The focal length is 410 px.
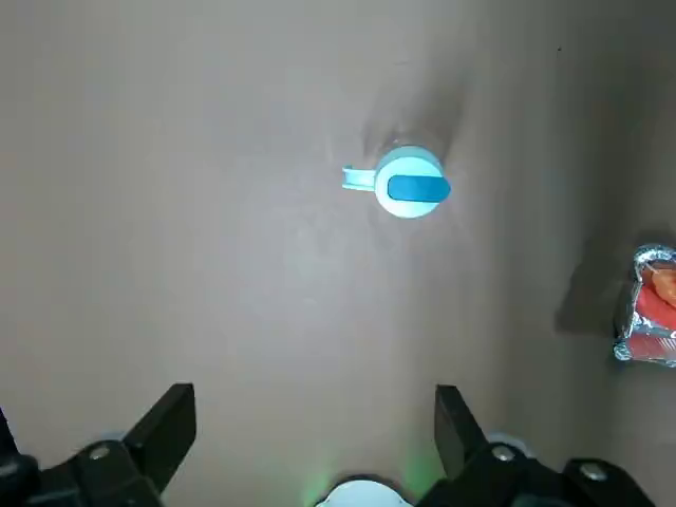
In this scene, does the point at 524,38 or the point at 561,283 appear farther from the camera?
the point at 561,283

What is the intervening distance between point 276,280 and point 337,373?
0.177 meters

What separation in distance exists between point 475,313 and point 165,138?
0.503m

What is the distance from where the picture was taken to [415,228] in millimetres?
561

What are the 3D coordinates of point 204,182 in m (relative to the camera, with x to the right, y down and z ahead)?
(-0.192, -0.109, 0.580)

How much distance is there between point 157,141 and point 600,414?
2.495ft

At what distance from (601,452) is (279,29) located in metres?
0.768

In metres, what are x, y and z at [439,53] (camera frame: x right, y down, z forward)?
(0.121, -0.250, 0.494)

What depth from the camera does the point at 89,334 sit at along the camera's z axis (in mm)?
685

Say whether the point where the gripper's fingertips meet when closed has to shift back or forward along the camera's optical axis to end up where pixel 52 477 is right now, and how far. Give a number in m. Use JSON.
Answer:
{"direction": "back", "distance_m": 0.060}

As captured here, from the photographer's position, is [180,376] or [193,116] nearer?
[193,116]

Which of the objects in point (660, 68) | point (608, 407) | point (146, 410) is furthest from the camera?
point (146, 410)

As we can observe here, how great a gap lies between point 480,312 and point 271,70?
0.434 meters

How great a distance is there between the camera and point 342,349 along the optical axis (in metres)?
0.630

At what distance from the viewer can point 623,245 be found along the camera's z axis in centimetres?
53.3

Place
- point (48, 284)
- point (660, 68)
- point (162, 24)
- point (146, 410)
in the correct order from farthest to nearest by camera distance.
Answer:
point (146, 410) → point (48, 284) → point (162, 24) → point (660, 68)

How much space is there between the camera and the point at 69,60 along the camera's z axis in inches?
21.79

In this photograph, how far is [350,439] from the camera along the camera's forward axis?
2.230ft

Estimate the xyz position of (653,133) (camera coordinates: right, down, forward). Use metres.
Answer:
(0.378, -0.152, 0.490)

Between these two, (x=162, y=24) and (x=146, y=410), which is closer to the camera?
(x=162, y=24)

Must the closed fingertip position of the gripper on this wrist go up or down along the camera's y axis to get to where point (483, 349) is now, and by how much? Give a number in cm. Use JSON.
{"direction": "down", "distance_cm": 8.1}

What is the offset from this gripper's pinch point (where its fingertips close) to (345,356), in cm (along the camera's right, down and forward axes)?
(1.8, 9.9, 47.7)

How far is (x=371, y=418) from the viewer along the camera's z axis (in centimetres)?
66.2

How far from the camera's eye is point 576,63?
479 mm

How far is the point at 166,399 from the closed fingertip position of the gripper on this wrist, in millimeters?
55

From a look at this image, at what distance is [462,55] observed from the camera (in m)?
0.491

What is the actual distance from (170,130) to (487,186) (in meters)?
0.436
